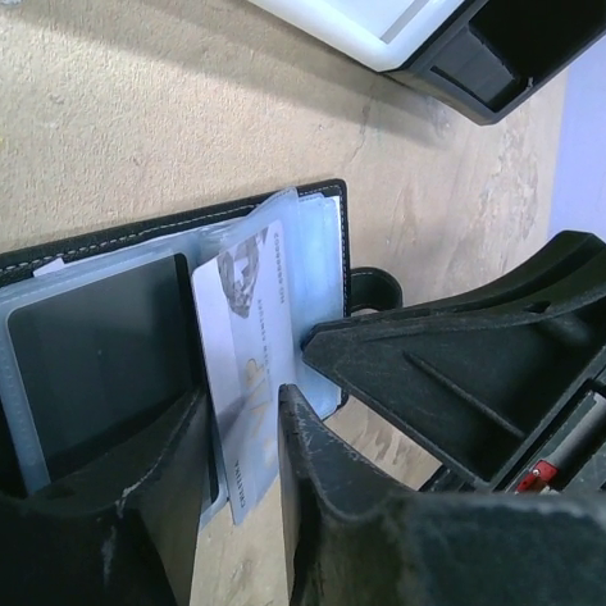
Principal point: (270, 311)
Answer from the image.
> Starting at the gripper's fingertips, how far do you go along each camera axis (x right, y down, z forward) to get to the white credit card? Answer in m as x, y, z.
(-0.001, -0.032, 0.000)
